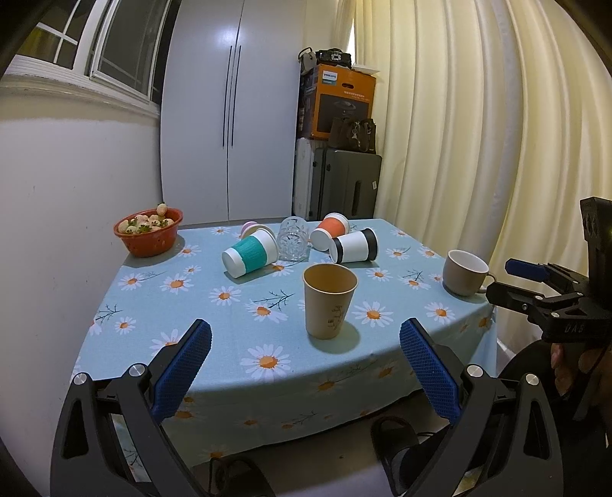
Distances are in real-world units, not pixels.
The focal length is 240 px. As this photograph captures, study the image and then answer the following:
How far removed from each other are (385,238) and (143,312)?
62.1 centimetres

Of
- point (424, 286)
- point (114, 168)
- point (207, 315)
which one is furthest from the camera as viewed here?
point (114, 168)

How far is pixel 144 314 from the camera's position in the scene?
304 millimetres

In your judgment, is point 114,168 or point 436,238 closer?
point 114,168

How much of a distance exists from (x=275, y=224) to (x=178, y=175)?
48.24 inches

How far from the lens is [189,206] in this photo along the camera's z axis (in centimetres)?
157.8

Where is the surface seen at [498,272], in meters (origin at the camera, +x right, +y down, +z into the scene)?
(0.806, 0.071, 0.756)

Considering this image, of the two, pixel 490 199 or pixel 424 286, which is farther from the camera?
pixel 490 199

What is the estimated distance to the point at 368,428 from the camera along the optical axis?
0.521m

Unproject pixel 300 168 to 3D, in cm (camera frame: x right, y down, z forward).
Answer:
(-4.7, -64.6, 167.5)

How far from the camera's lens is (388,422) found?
510 mm

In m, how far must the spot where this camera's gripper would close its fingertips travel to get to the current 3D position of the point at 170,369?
0.080

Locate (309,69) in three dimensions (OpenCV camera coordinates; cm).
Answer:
(1.7, -128.7, 126.4)

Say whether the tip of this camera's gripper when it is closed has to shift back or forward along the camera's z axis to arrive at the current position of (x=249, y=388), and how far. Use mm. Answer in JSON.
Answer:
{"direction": "forward", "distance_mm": 105}

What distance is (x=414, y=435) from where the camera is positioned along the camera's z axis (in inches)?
17.64

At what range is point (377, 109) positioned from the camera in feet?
4.393

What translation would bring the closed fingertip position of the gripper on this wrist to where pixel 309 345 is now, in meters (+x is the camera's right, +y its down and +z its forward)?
(0.004, 0.085, 0.167)

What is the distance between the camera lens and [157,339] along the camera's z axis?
0.875 ft

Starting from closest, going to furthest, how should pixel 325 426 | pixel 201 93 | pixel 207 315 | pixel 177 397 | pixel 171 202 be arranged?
1. pixel 177 397
2. pixel 207 315
3. pixel 325 426
4. pixel 201 93
5. pixel 171 202

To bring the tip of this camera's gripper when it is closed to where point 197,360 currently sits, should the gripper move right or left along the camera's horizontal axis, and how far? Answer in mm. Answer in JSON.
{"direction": "left", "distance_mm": 49}

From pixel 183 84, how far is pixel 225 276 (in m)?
1.578

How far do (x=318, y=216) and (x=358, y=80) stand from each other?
1.008 m

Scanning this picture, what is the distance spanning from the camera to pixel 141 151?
1042 mm

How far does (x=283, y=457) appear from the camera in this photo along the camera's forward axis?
43.3 cm

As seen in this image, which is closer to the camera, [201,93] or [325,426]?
[325,426]

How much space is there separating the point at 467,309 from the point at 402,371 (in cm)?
17.8

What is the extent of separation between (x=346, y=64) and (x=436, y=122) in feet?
2.433
